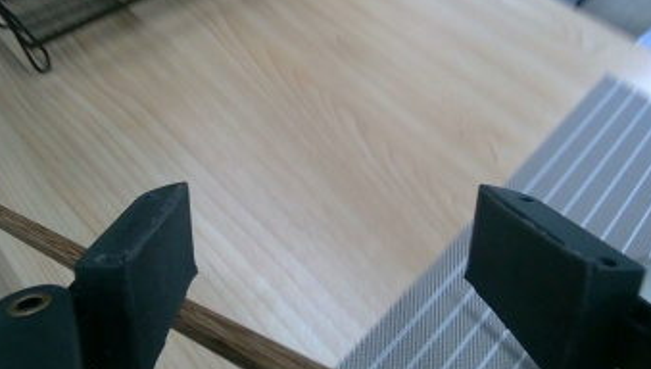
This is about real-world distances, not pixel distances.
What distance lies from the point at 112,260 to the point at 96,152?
8.67 inches

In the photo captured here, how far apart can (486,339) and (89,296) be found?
0.212 meters

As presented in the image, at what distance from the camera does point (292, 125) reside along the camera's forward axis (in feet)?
0.937

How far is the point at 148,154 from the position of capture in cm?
25.7

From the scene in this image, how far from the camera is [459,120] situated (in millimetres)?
310

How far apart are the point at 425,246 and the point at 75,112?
0.241m

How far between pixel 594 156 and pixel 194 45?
304 mm

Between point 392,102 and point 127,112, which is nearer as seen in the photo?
point 127,112

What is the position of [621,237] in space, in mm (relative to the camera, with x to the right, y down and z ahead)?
(184, 33, 273)

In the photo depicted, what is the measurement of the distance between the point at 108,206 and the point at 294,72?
0.535 ft

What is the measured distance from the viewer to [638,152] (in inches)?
12.46

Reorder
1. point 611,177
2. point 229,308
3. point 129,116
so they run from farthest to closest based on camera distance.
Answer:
point 611,177, point 129,116, point 229,308

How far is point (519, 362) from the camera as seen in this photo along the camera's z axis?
0.724ft

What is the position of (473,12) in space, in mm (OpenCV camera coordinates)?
(132, -155, 386)

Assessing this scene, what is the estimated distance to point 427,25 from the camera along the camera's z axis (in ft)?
1.204

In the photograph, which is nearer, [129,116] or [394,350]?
[394,350]

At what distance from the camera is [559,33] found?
386 millimetres

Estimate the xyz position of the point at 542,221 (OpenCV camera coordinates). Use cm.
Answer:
(4.2, 0.7, 8.4)

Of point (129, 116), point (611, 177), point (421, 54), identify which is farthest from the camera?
point (421, 54)

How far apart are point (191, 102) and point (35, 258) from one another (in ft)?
0.446

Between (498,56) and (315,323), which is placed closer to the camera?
(315,323)

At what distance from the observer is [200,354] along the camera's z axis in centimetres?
19.9

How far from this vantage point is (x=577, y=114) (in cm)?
33.0
